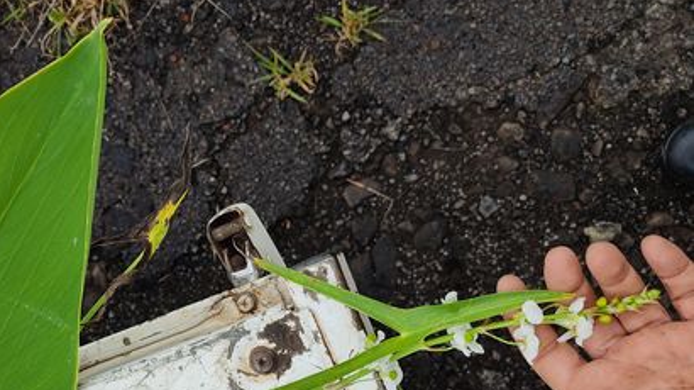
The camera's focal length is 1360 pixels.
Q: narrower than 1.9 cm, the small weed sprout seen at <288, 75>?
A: no
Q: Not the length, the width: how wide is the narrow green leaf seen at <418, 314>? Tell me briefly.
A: Just about 1.3 cm.
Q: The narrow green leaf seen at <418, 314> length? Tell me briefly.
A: About 17.3 cm.
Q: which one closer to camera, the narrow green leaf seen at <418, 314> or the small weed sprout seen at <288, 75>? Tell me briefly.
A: The narrow green leaf, by the look of it.
